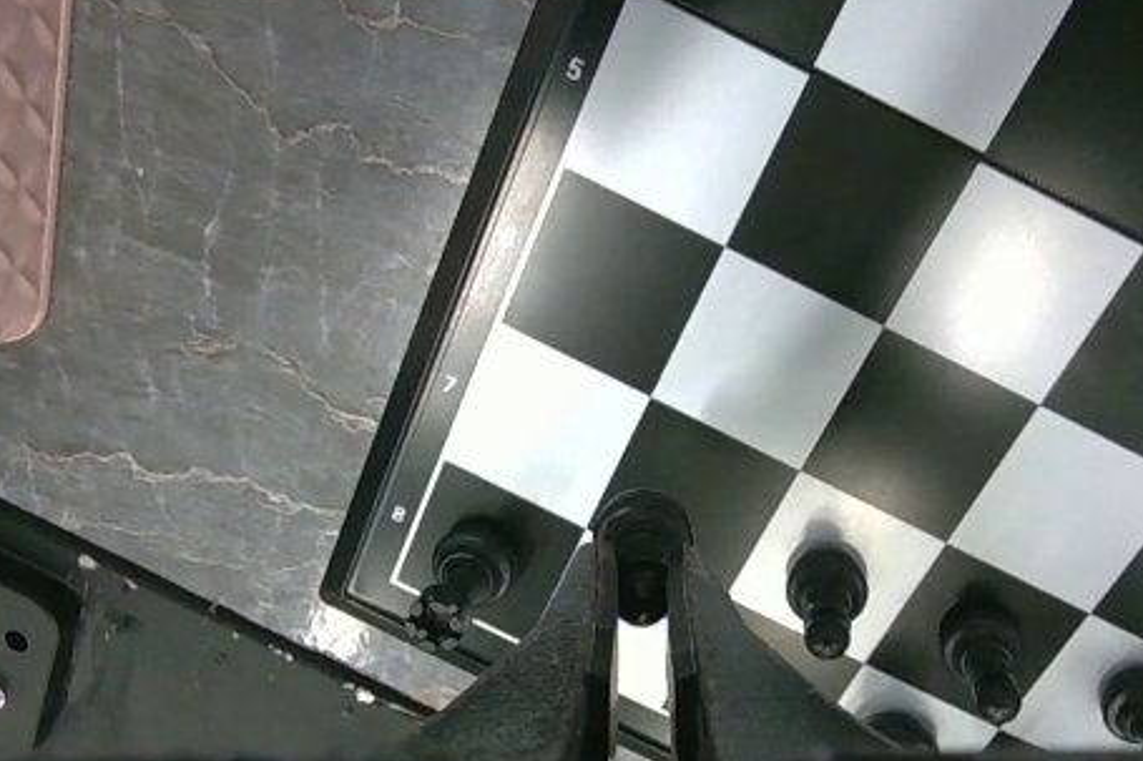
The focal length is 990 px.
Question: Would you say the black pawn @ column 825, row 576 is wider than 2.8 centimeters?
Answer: No.

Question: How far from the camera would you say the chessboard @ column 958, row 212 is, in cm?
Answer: Roughly 16.5 centimeters.

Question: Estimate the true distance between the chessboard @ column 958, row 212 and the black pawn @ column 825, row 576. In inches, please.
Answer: I'd say 2.8 inches.

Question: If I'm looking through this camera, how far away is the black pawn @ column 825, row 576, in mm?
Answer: The black pawn @ column 825, row 576 sits about 189 millimeters away.

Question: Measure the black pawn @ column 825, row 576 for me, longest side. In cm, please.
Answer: Estimated 2.2 centimeters.

